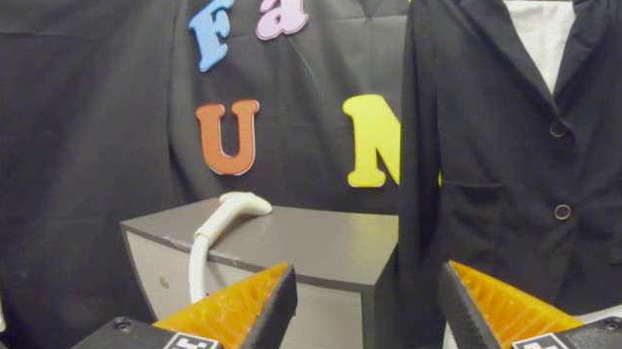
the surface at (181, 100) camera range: 1.246 m
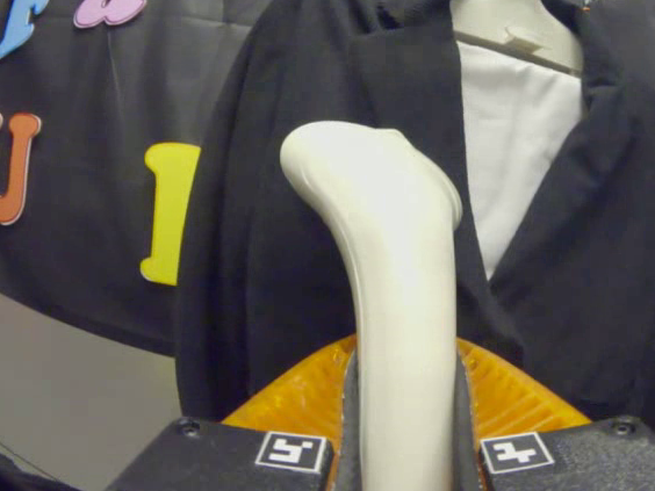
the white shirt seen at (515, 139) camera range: 0.232 m
